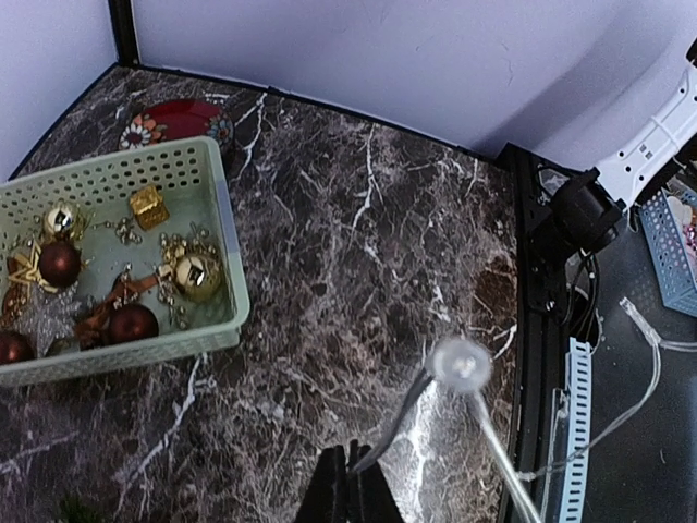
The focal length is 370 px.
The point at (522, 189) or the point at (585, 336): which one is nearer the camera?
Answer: point at (585, 336)
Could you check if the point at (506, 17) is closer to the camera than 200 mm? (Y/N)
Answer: N
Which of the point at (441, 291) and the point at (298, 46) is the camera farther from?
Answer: point at (298, 46)
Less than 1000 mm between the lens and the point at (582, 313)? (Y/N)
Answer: Y
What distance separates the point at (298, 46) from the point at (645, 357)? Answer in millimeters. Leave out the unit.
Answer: 729
